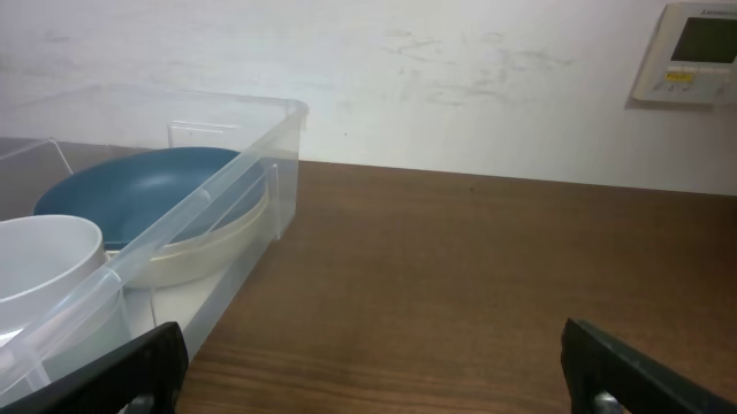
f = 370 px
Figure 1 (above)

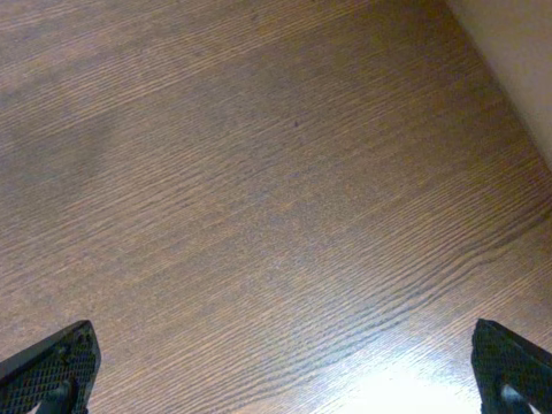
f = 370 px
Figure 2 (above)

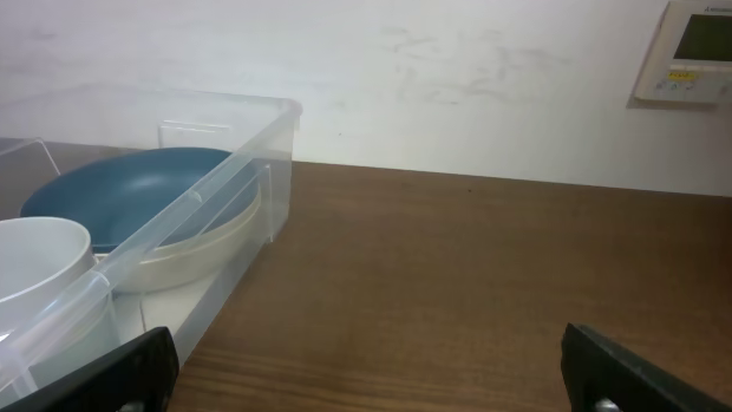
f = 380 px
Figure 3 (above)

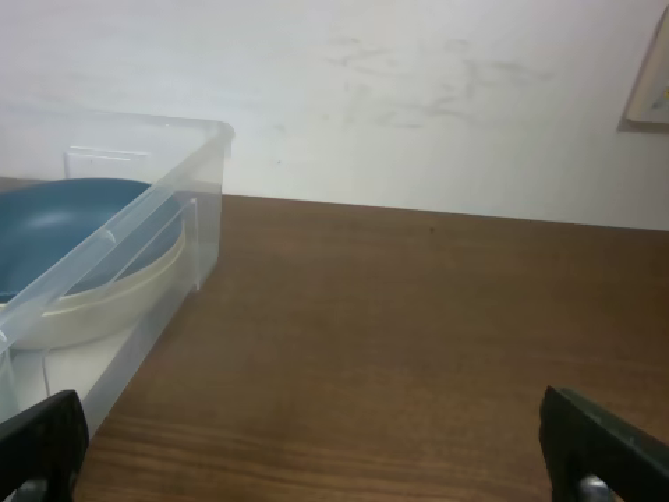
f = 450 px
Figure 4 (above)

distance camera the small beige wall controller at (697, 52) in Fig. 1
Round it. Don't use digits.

nineteen inches

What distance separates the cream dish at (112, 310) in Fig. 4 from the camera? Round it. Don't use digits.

eleven inches

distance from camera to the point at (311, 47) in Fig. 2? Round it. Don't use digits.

fourteen inches

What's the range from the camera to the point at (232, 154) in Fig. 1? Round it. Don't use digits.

seventeen inches

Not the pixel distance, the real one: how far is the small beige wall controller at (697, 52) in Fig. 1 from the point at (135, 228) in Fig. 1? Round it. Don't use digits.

twenty-eight inches

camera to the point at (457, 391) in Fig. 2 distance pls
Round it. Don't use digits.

twelve inches

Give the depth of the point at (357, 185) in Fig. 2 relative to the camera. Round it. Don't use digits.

thirteen inches

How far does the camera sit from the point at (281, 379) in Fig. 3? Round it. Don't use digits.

eleven inches

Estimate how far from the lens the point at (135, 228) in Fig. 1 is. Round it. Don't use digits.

fifteen inches

